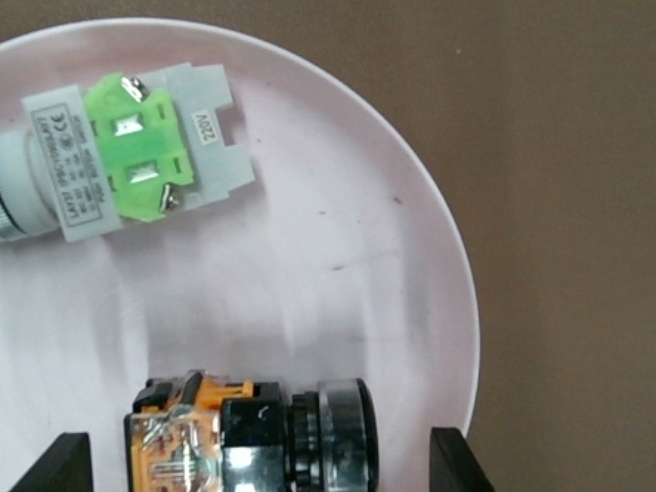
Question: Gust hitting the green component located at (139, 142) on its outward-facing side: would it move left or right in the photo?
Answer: right

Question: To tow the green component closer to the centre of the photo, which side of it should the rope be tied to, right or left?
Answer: right

